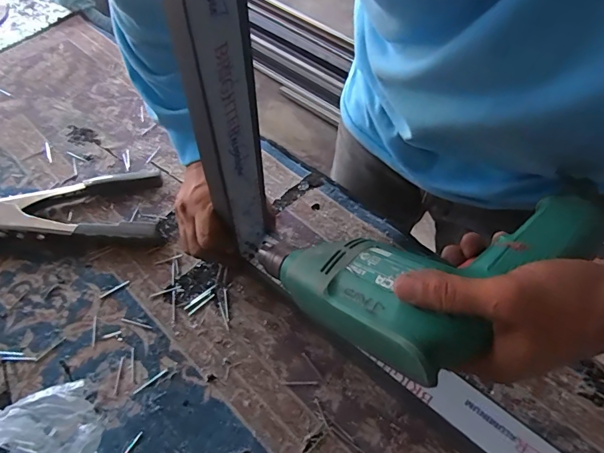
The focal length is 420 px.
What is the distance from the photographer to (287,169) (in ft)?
1.85

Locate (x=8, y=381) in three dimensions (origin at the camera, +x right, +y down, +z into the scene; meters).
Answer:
(-0.290, 0.153, 0.397)

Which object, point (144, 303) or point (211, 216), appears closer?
point (211, 216)

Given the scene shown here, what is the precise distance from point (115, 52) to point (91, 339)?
0.53 meters

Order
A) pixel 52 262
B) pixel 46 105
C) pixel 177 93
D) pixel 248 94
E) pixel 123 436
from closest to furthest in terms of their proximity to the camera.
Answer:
pixel 248 94 → pixel 123 436 → pixel 177 93 → pixel 52 262 → pixel 46 105

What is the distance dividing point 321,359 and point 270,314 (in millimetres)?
70

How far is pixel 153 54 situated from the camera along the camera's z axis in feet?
1.32

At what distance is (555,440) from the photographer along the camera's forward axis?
389 millimetres

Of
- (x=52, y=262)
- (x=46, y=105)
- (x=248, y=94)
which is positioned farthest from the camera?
(x=46, y=105)

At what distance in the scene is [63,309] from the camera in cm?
44.7

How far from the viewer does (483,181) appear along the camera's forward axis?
1.499 feet

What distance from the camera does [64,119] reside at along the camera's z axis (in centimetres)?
62.8

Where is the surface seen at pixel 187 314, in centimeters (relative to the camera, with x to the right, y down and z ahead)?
(-12.4, 9.5, 44.7)

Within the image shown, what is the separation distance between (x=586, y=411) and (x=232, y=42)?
0.44 meters

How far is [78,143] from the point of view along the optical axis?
1.963ft

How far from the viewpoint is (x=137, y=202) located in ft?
1.75

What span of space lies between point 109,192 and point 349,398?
15.37 inches

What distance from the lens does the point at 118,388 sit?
0.40 m

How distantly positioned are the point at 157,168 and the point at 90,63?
305 millimetres

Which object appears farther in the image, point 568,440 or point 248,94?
point 568,440

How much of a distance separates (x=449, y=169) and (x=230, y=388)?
323 millimetres

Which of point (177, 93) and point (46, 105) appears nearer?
point (177, 93)

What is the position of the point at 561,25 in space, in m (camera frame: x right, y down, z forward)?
(0.136, -0.106, 0.234)
